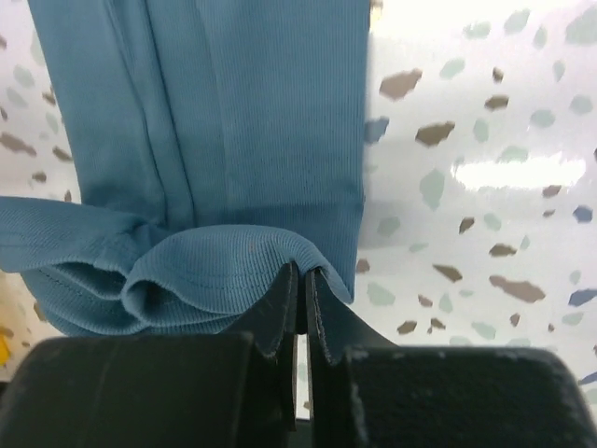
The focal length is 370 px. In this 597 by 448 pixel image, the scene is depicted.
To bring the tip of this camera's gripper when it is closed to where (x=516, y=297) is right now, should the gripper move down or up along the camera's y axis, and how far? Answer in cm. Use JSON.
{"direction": "down", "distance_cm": 2.1}

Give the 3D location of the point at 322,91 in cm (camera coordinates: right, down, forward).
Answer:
(0.9, -7.2, 19.1)

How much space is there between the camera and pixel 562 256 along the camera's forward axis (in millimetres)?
197

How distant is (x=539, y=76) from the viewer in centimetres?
16.9

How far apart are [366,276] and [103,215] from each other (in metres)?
0.150

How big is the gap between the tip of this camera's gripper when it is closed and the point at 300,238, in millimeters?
14

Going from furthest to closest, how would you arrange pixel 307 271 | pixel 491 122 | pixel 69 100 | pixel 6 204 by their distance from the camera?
pixel 69 100
pixel 491 122
pixel 6 204
pixel 307 271

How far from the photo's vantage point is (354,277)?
219mm

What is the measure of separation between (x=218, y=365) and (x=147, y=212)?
0.742ft

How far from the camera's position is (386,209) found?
211 mm

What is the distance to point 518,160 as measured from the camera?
0.605 ft

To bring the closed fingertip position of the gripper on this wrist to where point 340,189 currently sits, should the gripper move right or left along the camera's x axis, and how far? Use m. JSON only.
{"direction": "right", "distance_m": 0.021}

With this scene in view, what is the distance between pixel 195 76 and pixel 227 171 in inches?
2.19

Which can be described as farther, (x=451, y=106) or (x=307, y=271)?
(x=451, y=106)

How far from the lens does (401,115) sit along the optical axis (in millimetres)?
190

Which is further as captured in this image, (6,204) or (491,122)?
(491,122)

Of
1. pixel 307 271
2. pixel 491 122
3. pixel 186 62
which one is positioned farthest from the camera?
pixel 186 62

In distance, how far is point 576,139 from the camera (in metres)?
0.175

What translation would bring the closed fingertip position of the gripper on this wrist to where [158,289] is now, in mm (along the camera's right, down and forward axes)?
(-64, 9, 12)

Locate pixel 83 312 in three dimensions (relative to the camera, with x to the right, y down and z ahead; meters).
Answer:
(-0.103, 0.038, 0.168)

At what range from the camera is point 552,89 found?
169 mm

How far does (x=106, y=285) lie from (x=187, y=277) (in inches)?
1.55

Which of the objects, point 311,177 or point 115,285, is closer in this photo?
point 115,285

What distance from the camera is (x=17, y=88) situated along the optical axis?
0.791 ft

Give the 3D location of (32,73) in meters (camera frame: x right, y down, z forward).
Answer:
(-0.177, -0.101, 0.234)

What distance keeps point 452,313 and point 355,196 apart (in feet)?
0.315
